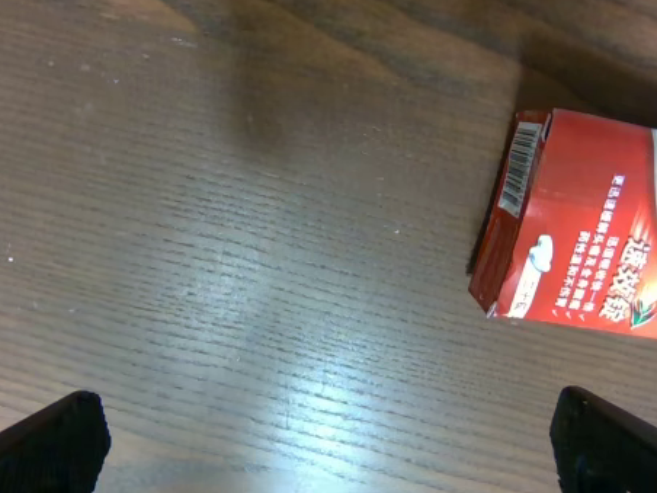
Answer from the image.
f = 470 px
For alignment with the small red box at pixel <635, 221>, the direction of travel is right.
The small red box at pixel <635, 221> appears at a camera distance of 15.0 cm.
The end-effector-frame vertical offset from the gripper line to the small red box at pixel <635, 221> comes out to 1.3 cm up.
